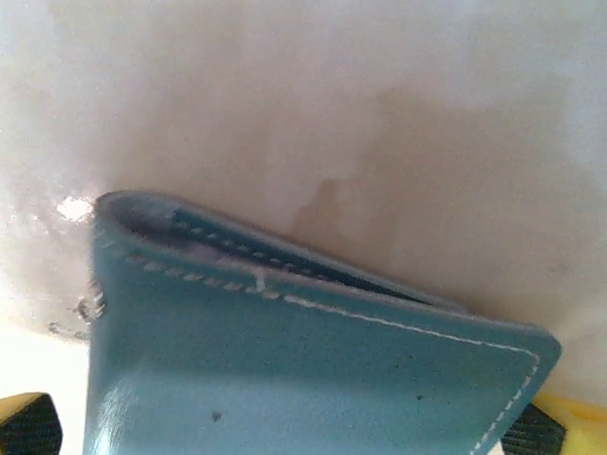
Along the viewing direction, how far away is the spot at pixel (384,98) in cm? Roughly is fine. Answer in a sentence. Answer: The spot at pixel (384,98) has a depth from the camera of 7 cm.
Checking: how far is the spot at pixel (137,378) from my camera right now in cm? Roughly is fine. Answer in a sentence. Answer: Looking through the camera, the spot at pixel (137,378) is about 8 cm away.
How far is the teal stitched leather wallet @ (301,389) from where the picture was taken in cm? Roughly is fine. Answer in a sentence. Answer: Measured from the camera, the teal stitched leather wallet @ (301,389) is 8 cm away.
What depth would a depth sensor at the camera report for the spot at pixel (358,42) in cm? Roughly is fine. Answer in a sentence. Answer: The z-distance from the camera to the spot at pixel (358,42) is 7 cm.
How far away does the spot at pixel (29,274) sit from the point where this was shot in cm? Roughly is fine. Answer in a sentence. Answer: Relative to the camera, the spot at pixel (29,274) sits at a depth of 10 cm.
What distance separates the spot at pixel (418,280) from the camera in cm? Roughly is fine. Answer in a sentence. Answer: The z-distance from the camera to the spot at pixel (418,280) is 9 cm.
